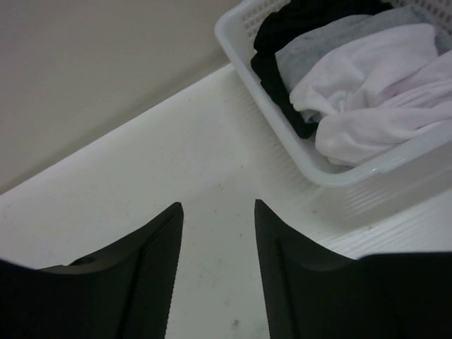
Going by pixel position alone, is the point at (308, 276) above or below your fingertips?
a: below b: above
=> a
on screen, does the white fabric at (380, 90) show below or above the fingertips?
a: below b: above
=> b
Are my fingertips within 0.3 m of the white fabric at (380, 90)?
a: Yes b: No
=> a
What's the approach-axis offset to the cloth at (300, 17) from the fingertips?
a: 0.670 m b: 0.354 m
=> b
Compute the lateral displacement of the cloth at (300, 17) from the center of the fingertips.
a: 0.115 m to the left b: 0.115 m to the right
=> b
